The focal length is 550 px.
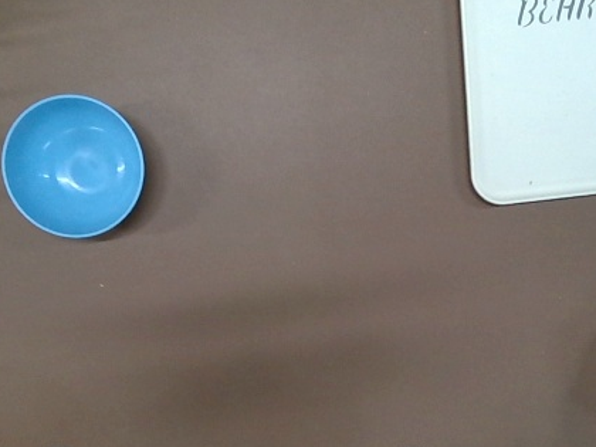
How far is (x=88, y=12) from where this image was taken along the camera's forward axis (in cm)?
55.2

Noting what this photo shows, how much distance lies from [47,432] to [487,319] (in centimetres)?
49.8

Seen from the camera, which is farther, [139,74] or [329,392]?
[329,392]

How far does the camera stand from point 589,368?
616mm

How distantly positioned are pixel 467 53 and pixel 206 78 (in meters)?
0.268

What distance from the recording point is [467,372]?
60.6 cm

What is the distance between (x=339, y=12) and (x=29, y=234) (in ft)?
1.295

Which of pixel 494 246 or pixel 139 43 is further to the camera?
pixel 494 246

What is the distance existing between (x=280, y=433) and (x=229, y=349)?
0.364 feet

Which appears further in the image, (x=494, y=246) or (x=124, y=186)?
(x=494, y=246)

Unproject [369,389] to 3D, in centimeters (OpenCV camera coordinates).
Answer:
(7.9, 18.3, 59.9)

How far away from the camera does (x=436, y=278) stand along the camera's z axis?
596 millimetres

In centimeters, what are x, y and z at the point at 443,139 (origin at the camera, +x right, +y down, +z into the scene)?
(15.1, -8.7, 58.5)

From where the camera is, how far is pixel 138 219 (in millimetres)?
570

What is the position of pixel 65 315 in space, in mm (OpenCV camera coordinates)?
(-248, 99, 572)

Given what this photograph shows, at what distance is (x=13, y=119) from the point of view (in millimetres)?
554

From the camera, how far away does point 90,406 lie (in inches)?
22.84

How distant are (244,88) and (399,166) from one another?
179mm

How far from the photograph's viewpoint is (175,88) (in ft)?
1.847

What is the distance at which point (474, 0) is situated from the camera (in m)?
0.575

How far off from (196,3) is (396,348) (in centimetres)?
41.6
